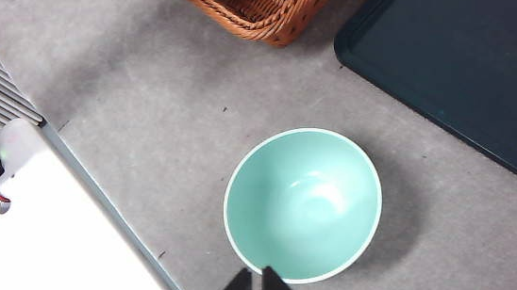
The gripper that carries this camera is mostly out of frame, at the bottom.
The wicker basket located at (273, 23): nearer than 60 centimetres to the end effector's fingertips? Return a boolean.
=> True
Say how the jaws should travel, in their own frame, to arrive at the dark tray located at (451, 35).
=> Right 17.1 centimetres, up 5.5 centimetres and forward 28.9 centimetres
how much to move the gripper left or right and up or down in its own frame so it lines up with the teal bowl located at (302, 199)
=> Right 4.1 centimetres and down 7.8 centimetres
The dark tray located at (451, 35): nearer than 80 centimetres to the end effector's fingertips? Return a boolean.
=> True
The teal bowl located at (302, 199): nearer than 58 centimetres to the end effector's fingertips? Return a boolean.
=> True
